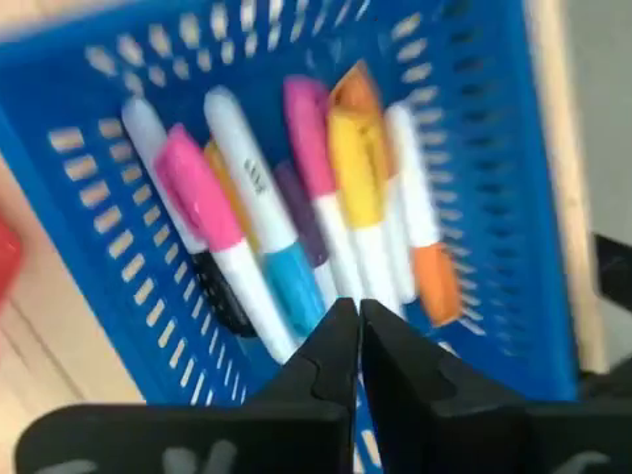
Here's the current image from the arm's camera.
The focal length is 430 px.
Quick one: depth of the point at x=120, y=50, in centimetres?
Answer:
9.3 cm.
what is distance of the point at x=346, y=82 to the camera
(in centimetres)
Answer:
13.8 cm from the camera.
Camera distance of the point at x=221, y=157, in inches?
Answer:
About 5.2 in from the camera.
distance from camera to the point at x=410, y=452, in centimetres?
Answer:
Around 6.6 cm.
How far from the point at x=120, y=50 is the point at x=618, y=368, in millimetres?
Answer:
I'd say 215 mm.
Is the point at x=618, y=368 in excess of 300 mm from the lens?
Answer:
No.
